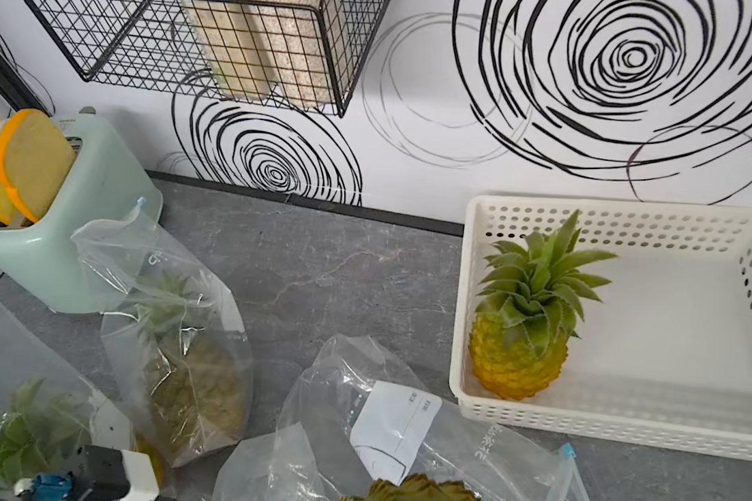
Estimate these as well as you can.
Query: If the robot picked up the bag near 172,335, would it need to carry it left or right to reach the white basket near 699,363?
Result: right
Query: Is the bag near 172,335 broader than 20 centimetres?
Result: Nope.
